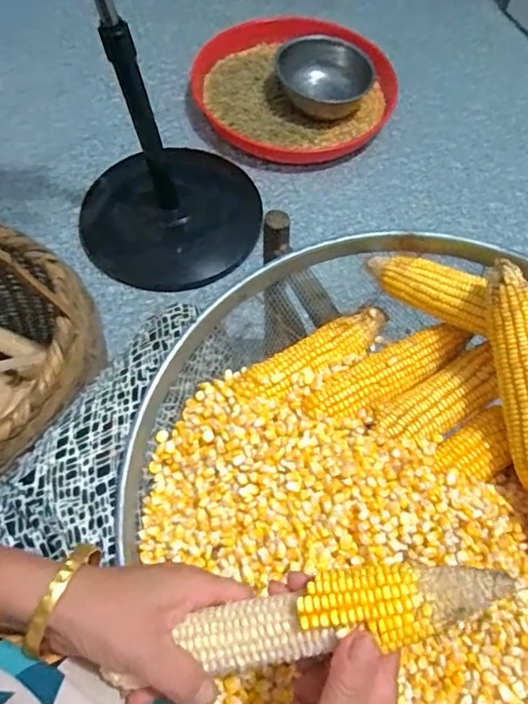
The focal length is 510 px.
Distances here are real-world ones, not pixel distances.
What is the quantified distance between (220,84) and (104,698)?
3.945 ft

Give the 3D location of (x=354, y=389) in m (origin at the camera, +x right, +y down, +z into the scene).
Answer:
(0.091, 0.038, 0.501)

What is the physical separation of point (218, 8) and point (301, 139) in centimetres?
51.3

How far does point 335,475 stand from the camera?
0.438 m

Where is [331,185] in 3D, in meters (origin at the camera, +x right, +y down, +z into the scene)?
(0.149, -0.356, 1.108)

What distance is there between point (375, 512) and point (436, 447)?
0.104 m

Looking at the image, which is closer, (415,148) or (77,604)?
(77,604)

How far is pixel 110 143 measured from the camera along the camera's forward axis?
115.3cm

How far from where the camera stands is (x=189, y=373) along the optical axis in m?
0.518

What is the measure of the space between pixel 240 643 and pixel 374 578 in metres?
0.083

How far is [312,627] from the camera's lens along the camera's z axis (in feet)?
0.900

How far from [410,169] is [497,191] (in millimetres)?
195

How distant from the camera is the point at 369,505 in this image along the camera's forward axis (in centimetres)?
42.3

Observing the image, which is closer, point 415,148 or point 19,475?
point 19,475

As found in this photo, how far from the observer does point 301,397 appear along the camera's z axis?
504 millimetres

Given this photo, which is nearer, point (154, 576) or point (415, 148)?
point (154, 576)

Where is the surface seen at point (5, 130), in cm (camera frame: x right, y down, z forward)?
(-54.8, -47.2, 116.1)

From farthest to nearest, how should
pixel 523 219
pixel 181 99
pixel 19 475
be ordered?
pixel 181 99 > pixel 523 219 > pixel 19 475

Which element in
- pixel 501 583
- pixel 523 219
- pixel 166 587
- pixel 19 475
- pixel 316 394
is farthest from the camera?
pixel 523 219

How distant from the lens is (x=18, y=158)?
1.125 meters

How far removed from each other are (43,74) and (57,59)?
2.23 inches

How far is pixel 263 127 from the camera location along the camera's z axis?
3.747ft

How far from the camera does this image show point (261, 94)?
117.1 cm
